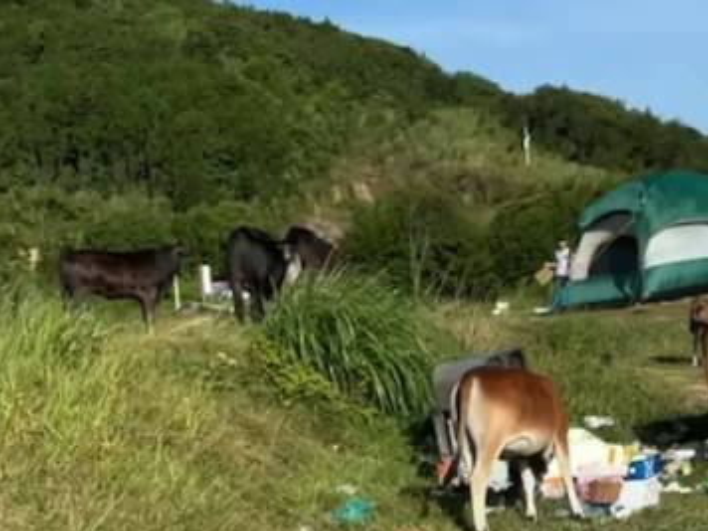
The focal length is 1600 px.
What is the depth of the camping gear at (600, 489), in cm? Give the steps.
Opposite edges: (578, 491), (621, 491)
True size ≈ 29.5 cm
Size in the image = 621 - 578 = 43 px
Distance = focal length * true size / size in the image = 1600 * 29.5 / 43 = 1097.7 cm
